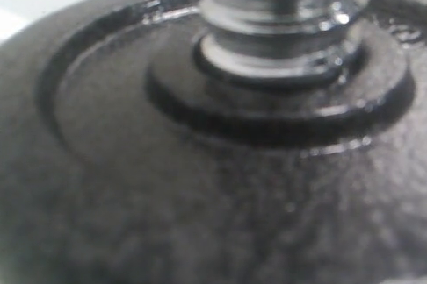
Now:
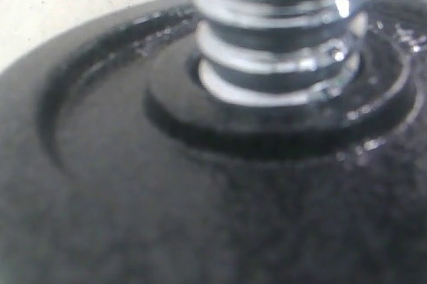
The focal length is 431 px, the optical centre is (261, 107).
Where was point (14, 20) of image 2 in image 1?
out of view
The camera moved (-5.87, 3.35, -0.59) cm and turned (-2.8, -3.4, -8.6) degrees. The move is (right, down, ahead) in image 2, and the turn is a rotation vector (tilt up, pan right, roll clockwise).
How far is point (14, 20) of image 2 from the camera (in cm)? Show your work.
In image 1: out of view, so can't triangulate
Estimated depth: about 27.9 cm
